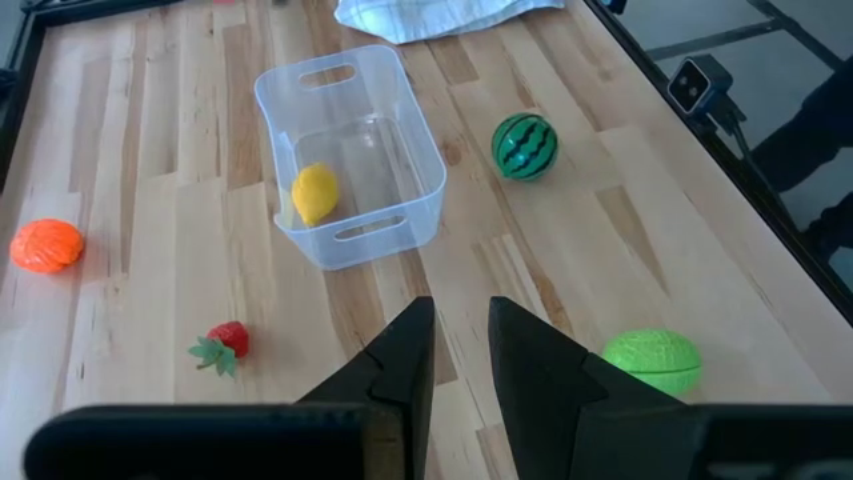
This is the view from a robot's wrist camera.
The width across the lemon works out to 4.6 cm.
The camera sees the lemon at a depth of 39.3 cm.
